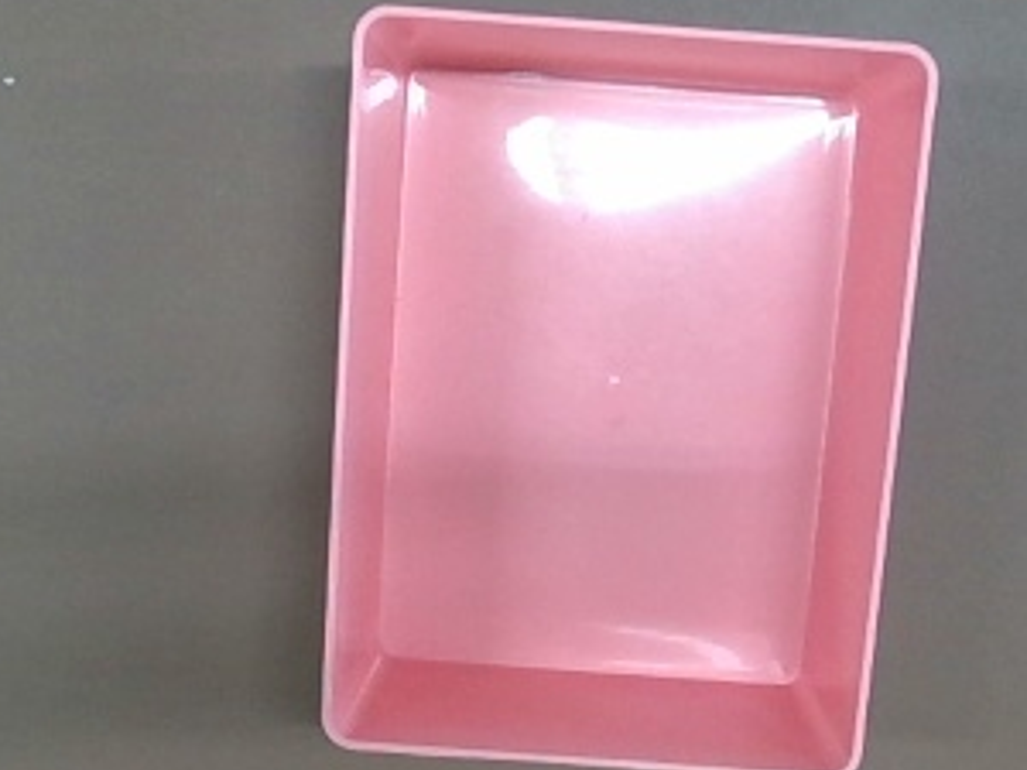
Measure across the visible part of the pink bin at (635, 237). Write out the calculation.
True span ≈ 32.3 cm
Opposite edges: (593, 763), (648, 29)
Span in the image = sqrt((648 - 593)^2 + (763 - 29)^2) = 736 px
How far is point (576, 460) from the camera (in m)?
0.67
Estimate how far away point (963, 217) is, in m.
0.64
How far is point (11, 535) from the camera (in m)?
0.68
